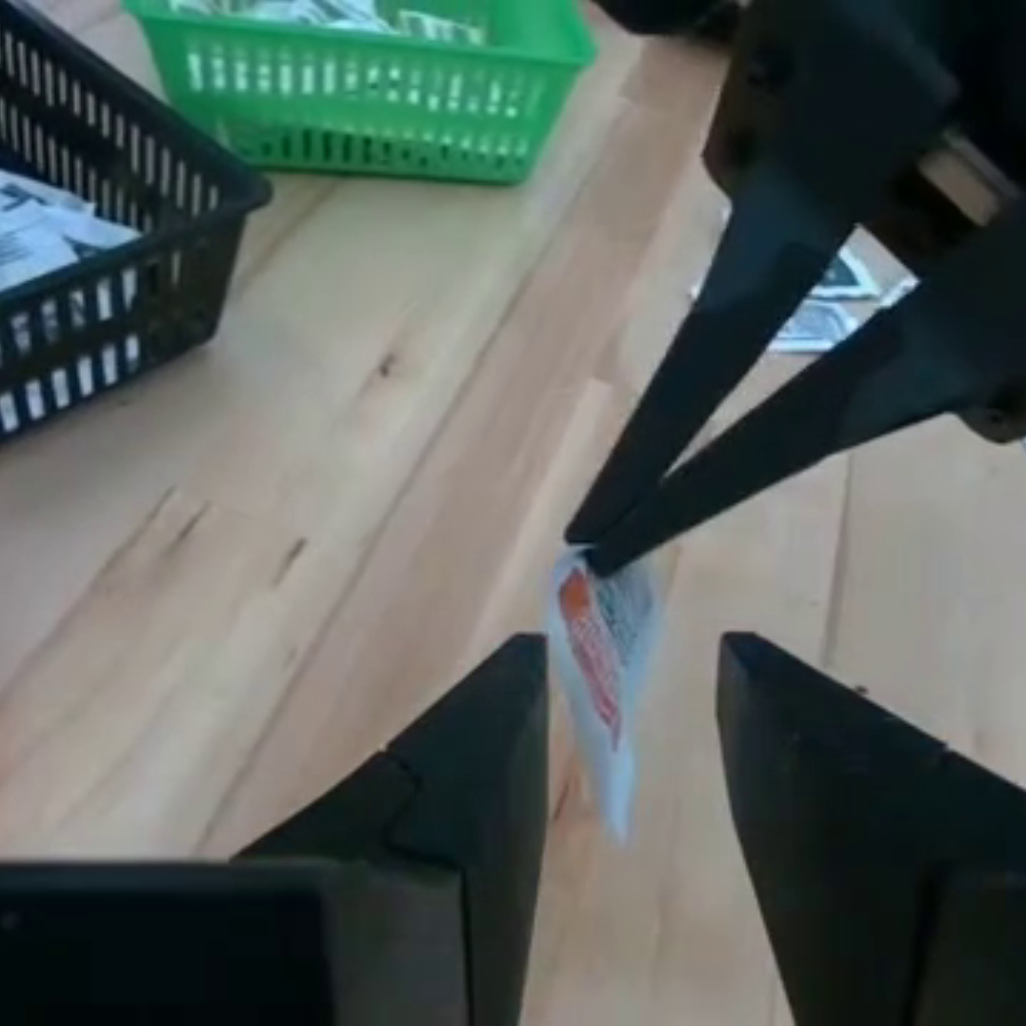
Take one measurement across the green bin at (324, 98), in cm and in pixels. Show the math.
Physical size ≈ 13.6 cm
Edges: (167, 90), (570, 90)
Size in pixels = 570 - 167 = 403 px
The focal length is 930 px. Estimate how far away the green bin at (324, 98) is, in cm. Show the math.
Depth = focal length × physical size / size in pixels = 930 × 13.6 / 403 = 31.4 cm
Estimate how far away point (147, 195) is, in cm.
26.8
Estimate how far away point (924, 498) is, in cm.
29.7
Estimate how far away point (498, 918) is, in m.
0.071
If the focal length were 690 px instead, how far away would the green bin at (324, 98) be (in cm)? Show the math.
Depth = focal length × physical size / size in pixels = 690 × 13.6 / 403 = 23.3 cm
